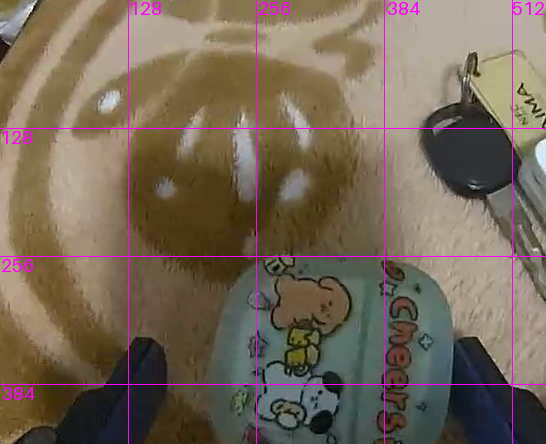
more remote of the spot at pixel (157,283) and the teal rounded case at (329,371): the spot at pixel (157,283)
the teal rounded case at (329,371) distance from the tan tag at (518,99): 114 mm
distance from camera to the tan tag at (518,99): 141 mm
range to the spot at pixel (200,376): 130 mm
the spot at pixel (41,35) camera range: 223 mm
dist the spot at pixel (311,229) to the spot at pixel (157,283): 52 mm
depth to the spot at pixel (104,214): 159 mm
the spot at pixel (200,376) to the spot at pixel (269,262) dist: 47 mm
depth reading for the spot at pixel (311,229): 141 mm
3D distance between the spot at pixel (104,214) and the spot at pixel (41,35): 139 mm
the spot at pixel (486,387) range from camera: 85 mm
